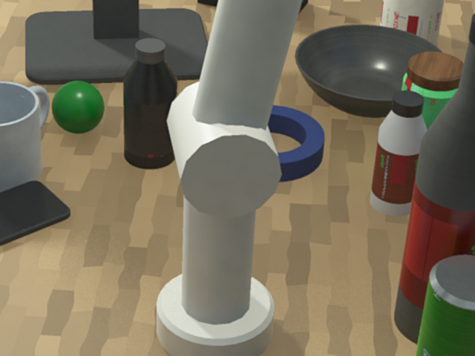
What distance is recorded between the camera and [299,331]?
1.050 meters

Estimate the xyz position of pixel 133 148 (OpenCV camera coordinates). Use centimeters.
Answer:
(-10.8, -3.0, 123.6)

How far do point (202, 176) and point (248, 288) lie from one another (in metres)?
0.145

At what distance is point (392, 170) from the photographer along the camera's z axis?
116.7cm

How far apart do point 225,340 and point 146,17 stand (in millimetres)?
626

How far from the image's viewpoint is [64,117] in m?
1.262

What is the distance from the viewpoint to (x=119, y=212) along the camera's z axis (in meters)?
1.181

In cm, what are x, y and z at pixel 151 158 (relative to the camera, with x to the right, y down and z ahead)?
(-9.0, -2.0, 123.7)

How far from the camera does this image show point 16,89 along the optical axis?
1.221m

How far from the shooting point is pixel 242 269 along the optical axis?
3.203 feet

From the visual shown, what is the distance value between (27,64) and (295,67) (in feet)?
1.039

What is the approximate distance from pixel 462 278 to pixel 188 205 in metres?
0.221

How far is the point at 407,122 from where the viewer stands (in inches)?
45.01

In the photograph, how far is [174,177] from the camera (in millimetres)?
1235

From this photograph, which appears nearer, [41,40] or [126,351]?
[126,351]

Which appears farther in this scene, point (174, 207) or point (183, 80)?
point (183, 80)

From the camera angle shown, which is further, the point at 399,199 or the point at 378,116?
the point at 378,116
